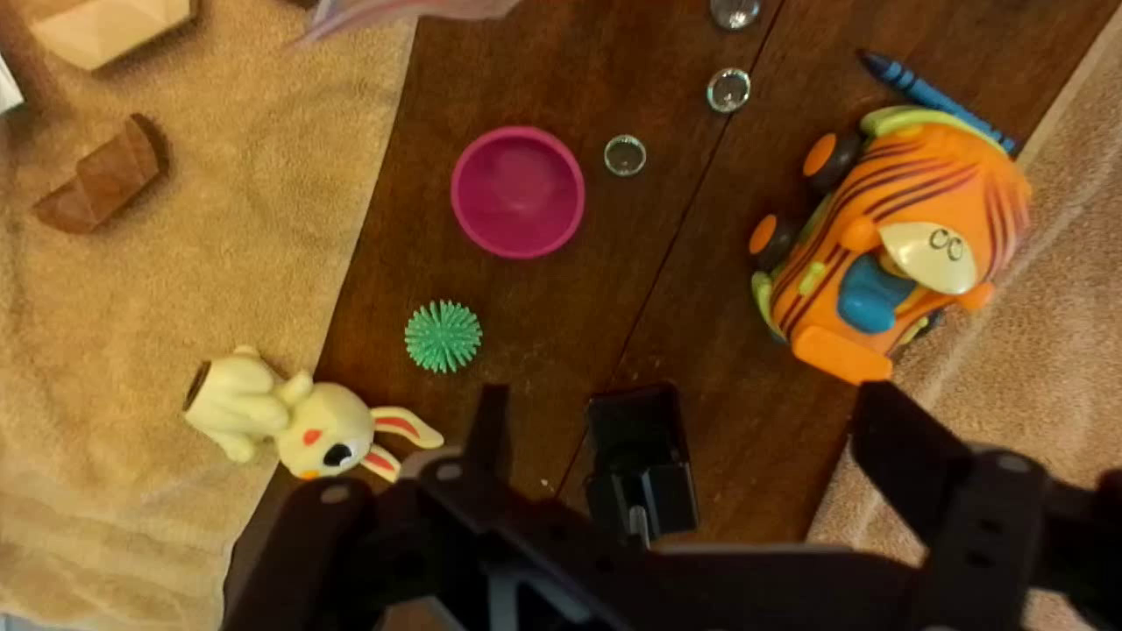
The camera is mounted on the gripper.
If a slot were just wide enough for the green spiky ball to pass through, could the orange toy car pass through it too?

No.

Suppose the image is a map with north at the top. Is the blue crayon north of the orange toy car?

Yes.

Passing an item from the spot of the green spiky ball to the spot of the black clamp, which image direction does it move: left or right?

Right.

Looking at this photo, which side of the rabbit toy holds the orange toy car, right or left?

Right.

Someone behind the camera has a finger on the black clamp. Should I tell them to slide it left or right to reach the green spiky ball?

Left.

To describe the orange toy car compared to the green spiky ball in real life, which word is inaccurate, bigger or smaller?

Smaller.

